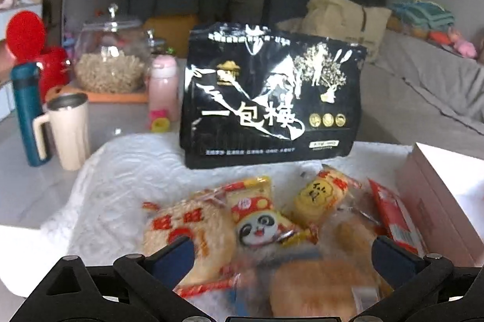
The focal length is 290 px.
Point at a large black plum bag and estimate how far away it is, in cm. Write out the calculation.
Pixel: (273, 102)
Opposite edges: (266, 163), (278, 30)
Size in the image = √((278 - 266)² + (163 - 30)²) = 134 px
Physical size ≈ 16.1 cm
Distance from the camera = focal length · physical size / size in the image = 290 · 16.1 / 134 = 34.8 cm
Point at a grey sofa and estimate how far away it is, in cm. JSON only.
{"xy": [476, 94], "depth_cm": 112.5}
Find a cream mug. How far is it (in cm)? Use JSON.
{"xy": [67, 131], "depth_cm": 42.6}
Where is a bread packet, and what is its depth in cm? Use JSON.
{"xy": [320, 289], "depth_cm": 16.8}
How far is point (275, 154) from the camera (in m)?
0.36
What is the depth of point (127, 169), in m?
0.30
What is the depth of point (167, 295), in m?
0.07
